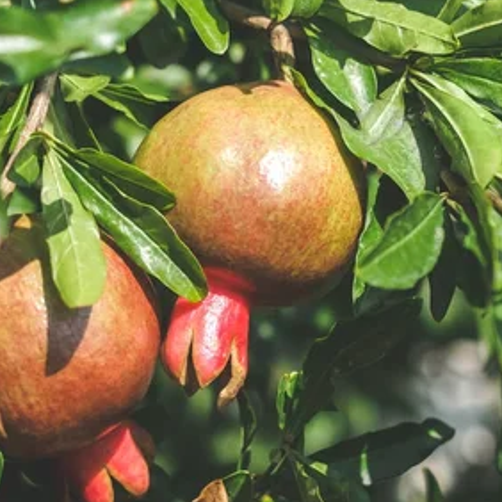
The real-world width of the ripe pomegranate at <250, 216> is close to 7.3 centimetres.
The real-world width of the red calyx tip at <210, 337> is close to 2.5 centimetres.
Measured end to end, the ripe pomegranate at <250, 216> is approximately 10.3 centimetres.
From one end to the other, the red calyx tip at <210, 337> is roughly 4.0 centimetres.
